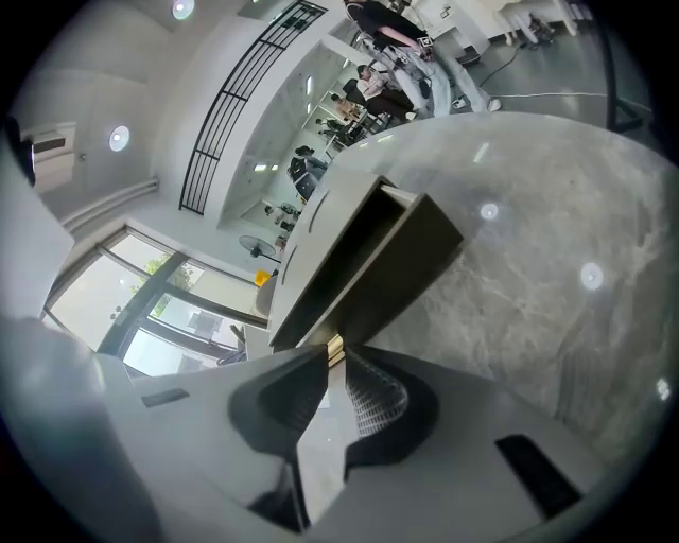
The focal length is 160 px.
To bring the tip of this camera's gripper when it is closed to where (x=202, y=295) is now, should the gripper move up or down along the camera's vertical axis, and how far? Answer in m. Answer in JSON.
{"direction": "down", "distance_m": 0.469}

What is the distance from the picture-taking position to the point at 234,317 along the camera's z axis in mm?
2520

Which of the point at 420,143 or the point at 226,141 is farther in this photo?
the point at 226,141

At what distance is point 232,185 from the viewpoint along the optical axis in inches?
128.44

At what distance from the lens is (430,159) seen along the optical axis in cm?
14.0

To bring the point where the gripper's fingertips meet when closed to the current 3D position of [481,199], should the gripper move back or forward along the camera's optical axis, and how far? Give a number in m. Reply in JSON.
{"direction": "back", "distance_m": 0.022}

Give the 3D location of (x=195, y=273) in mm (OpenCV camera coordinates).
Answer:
(-3048, 113, 2671)

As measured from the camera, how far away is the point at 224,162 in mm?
2771

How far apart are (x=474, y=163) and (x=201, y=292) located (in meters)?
3.692

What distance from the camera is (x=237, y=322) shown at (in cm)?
249.5

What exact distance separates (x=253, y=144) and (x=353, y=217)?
4695 mm

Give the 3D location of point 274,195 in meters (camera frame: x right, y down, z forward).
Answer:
(-2.633, -2.824, 5.703)

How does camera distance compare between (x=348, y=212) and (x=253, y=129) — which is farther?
(x=253, y=129)

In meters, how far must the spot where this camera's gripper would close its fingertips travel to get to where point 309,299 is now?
0.067

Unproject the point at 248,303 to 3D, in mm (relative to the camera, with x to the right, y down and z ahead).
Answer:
(-1912, 747, 2998)

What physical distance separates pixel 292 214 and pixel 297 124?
143.31 inches

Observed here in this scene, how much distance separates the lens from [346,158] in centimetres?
49.6

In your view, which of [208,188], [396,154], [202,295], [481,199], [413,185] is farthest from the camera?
[208,188]

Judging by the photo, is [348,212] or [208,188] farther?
[208,188]

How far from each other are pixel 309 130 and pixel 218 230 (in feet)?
15.805

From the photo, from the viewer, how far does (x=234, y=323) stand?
2.461m

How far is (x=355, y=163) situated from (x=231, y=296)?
3.484 metres

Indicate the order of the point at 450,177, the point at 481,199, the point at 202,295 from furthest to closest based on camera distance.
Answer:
the point at 202,295, the point at 450,177, the point at 481,199

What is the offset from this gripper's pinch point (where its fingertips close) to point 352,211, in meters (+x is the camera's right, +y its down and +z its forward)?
(0.015, -0.095, 0.009)

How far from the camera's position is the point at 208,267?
9.600ft

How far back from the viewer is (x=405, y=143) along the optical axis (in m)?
0.193

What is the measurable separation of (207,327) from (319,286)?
304.5 centimetres
